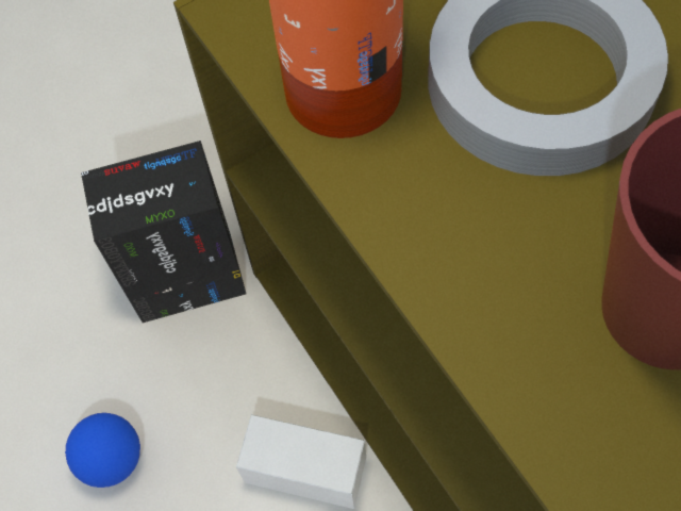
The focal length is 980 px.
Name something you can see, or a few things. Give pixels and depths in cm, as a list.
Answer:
- ball [102, 449]: 72.4 cm
- box [164, 231]: 70.7 cm

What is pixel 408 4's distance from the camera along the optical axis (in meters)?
0.526

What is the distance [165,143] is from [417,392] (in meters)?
0.414

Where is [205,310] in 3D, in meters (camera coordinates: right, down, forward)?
(-0.115, 0.047, 0.830)

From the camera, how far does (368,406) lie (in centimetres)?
78.1

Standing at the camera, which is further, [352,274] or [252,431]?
[252,431]

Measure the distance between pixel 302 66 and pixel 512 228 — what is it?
0.124m

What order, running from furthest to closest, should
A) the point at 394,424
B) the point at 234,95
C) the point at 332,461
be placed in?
the point at 394,424
the point at 332,461
the point at 234,95

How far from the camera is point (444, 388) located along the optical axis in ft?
1.991

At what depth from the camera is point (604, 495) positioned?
406 mm

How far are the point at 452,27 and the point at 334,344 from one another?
14.71 inches

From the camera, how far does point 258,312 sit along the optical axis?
0.827 m

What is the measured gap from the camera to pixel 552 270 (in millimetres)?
452

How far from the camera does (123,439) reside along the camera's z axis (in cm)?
73.4

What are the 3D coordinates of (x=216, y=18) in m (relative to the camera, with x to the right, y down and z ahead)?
(-0.067, -0.128, 0.528)

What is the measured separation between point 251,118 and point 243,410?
0.257 metres

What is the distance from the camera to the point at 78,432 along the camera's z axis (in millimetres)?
733

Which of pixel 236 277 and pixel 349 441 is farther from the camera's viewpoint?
pixel 236 277
